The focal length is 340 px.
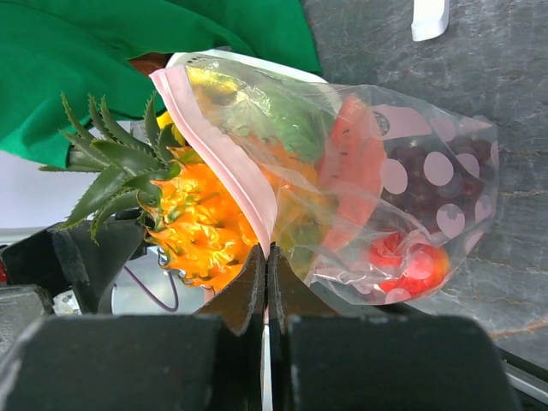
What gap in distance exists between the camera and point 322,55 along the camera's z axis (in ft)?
1.42

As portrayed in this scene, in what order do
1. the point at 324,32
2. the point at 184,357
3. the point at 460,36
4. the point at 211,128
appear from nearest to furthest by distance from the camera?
1. the point at 184,357
2. the point at 211,128
3. the point at 460,36
4. the point at 324,32

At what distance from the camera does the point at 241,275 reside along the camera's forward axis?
0.11 m

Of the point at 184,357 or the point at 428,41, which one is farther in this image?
the point at 428,41

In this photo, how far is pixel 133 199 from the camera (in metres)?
0.20

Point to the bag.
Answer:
(342, 184)

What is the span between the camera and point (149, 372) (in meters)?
0.03

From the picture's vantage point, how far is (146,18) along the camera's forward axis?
365 millimetres

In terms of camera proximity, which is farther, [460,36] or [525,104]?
[460,36]

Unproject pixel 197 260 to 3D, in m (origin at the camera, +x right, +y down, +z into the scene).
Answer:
(-0.039, 0.028, 0.173)

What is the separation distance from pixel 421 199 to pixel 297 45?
0.29 m

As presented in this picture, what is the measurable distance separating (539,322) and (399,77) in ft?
0.92

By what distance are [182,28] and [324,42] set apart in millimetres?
177

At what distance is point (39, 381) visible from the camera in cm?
2.9

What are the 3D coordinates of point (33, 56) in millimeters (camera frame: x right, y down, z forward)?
(-218, -136, 302)

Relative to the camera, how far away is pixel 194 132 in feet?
0.49

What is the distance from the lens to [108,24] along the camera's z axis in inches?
13.47

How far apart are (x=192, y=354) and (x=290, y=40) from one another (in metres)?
0.48
